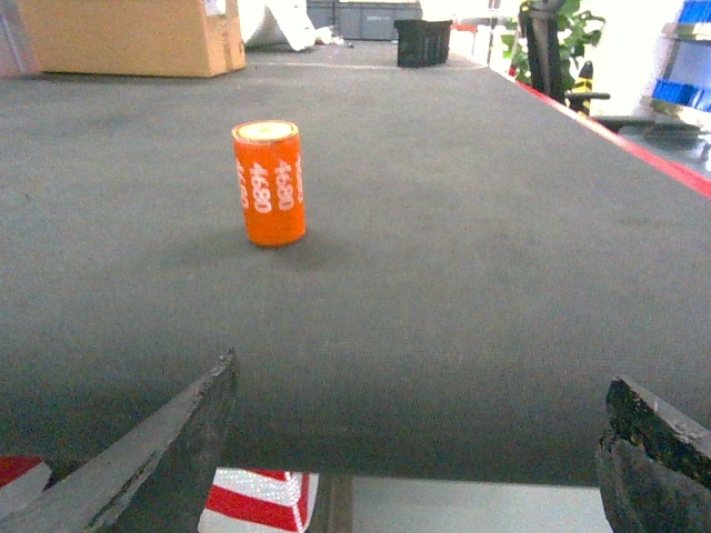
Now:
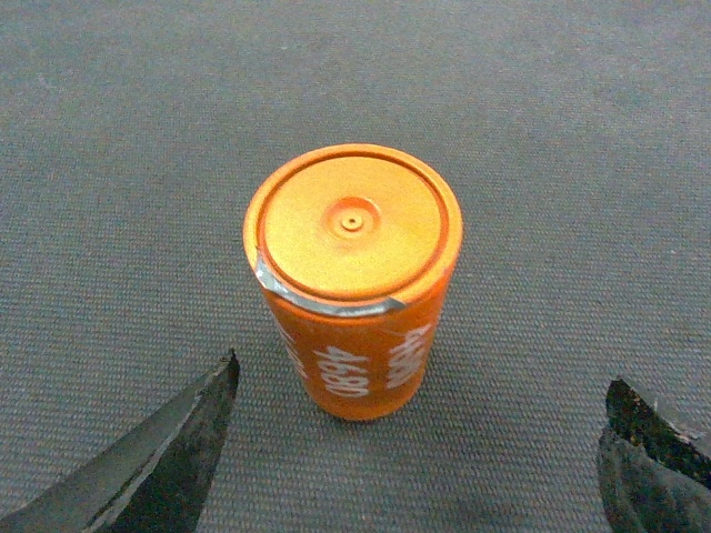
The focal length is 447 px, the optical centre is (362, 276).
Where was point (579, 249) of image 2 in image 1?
[380, 199]
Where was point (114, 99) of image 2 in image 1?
[154, 162]
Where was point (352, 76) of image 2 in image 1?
hidden
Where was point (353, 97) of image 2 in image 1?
hidden
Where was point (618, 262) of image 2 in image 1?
[397, 202]
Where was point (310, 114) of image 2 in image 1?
hidden
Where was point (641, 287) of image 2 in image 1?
[405, 207]
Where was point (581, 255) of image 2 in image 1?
[380, 200]
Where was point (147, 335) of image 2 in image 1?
[166, 220]
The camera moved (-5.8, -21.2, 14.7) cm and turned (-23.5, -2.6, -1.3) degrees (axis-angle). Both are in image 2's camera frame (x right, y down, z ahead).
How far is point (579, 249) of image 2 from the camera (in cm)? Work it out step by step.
Match in image 1: (380, 199)
Lens distortion: small
Corrected for the turn = (380, 199) rotated by (23.5, 2.6, 1.3) degrees = (410, -17)
Parallax in y = -17 − 249 = -266 px
Pixels from centre = -17 − 276 = -293 px
Depth = (focal length × move down − pixels from centre × move ahead) / parallax = (447 × (-21.2) − (-293) × 14.7) / (-266) = (-9476.4 − (-4307.1)) / (-266) = -5169.3 / (-266) = 19.4 cm
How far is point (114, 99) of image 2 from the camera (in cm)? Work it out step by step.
Match in image 1: (154, 162)
Lens distortion: small
Corrected for the turn = (154, 162) rotated by (23.5, 2.6, 1.3) degrees = (140, -71)
Parallax in y = -71 − 99 = -170 px
Pixels from centre = -71 − 276 = -347 px
Depth = (focal length × move down − pixels from centre × move ahead) / parallax = (447 × (-21.2) − (-347) × 14.7) / (-170) = (-9476.4 − (-5100.9)) / (-170) = -4375.5 / (-170) = 25.7 cm
